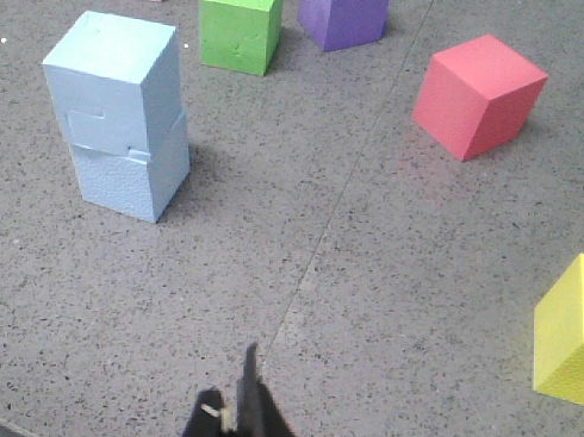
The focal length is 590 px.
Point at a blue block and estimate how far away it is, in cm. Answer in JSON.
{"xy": [112, 72], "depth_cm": 33.3}
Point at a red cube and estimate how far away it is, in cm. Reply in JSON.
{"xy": [480, 89], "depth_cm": 42.4}
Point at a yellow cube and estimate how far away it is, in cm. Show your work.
Pixel: (573, 312)
Opposite edges: (571, 264), (571, 401)
Size in the image = 401 − 264 = 137 px
Actual size ≈ 7.9 cm
Distance = focal length × actual size ÷ size in the image = 590 × 7.9 ÷ 137 = 34.0 cm
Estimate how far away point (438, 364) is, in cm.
36.0
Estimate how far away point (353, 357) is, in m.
0.361
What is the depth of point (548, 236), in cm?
42.1
